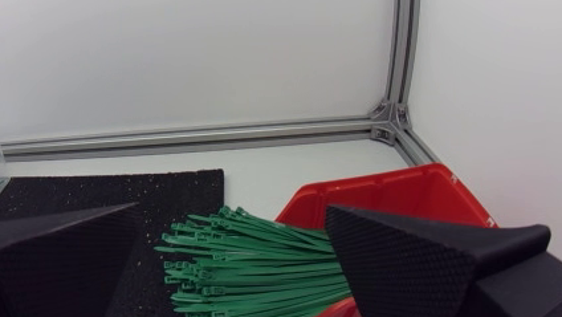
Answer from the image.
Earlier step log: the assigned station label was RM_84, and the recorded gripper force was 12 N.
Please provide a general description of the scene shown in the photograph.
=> The photograph shows a white work surface enclosed by white panels and a metal frame. A bundle of green cable ties lies between a black speckled mat and a red container. Two dark gripper fingers are visible in the foreground.
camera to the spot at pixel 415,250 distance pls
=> roughly 6.1cm
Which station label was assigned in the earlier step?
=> The station label assigned in the earlier step was RM_84.
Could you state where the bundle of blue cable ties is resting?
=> The cable ties are green rather than blue, and they rest partly on the black mat and extend towards the red container.
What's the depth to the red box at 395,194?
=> roughly 35.2cm
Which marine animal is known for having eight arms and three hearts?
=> The octopus
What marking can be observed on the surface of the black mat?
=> The black mat is marked with small, light-coloured speckles.
